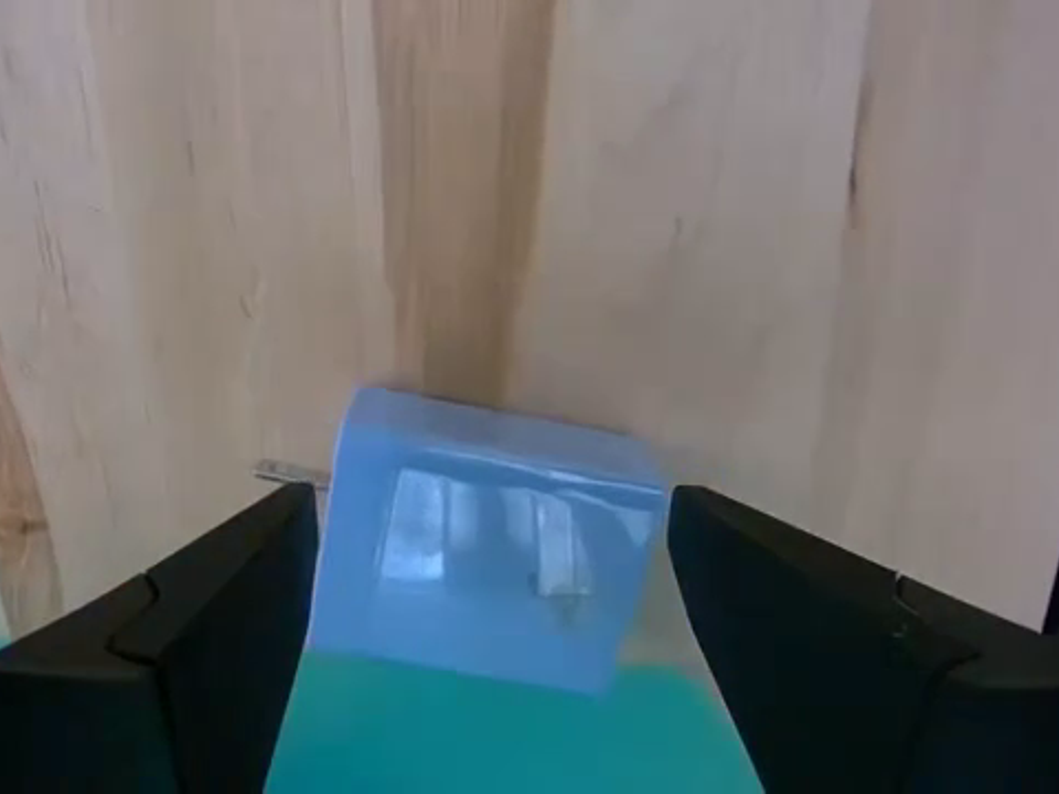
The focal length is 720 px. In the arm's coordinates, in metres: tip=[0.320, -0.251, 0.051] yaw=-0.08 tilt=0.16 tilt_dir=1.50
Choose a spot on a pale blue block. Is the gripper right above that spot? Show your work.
Pale blue block: pixel (486, 541)
Spot straight below the gripper: (483, 485)
Gap right in the picture ~ 0.001 m
Gap up in the picture ~ -0.011 m
Picture right, in the arm's axes = (cos(yaw), sin(yaw)) = (cos(-0.08), sin(-0.08)) = (0.997, -0.080)
Picture up, in the arm's axes = (-sin(yaw), cos(yaw)) = (0.080, 0.997)
Move = gap right * picture right + gap up * picture up = 0.001 * (0.997, -0.080) + (-0.011) * (0.080, 0.997) = (0.000, -0.011) m
New position = tip + move = (0.320, -0.251) + (0.000, -0.011) = (0.320, -0.262) m
Distance to move = sqrt(0.000**2 + (-0.011)**2) = 0.011 m
Lined up (within 0.02 m)? 0.011 < 0.02, so yes
